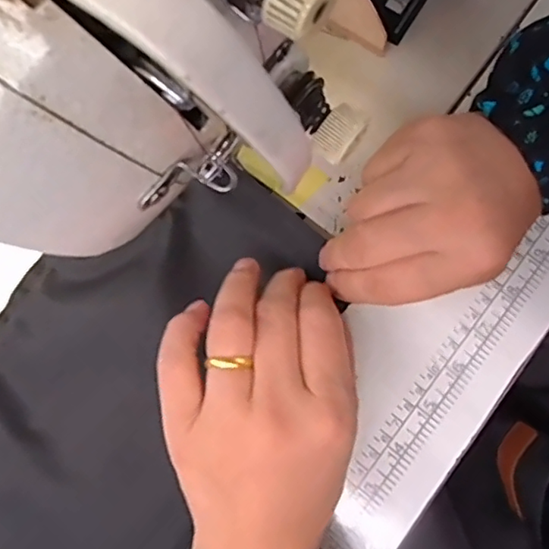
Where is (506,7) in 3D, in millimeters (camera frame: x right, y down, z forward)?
(136, -155, 287)

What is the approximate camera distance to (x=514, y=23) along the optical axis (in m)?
0.287

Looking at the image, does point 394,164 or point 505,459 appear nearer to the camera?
point 394,164

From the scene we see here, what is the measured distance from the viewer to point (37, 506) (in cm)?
32.3

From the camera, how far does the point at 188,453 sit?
244 millimetres

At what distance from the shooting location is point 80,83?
108mm

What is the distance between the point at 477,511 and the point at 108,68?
1.418 ft

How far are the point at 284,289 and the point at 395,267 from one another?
0.174 ft

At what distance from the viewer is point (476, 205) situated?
21.1 centimetres

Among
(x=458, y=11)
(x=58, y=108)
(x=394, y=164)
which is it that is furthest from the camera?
(x=458, y=11)

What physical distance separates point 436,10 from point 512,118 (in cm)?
10.0

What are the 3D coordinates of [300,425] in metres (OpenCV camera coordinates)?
(0.012, 0.057, 0.227)

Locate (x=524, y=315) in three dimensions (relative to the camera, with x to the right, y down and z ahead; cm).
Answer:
(13.7, 2.1, 29.1)

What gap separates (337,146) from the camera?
17.8cm

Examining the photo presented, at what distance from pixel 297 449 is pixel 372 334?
94 mm

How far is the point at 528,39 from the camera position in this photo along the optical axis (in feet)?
0.772

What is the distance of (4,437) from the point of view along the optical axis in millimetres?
326

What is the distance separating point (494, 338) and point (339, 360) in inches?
4.19

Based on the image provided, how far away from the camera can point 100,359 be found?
1.061 feet

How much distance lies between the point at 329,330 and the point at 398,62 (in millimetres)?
164

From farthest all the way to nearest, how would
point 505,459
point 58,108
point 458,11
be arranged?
point 505,459
point 458,11
point 58,108

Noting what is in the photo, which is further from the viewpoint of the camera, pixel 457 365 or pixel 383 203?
pixel 457 365
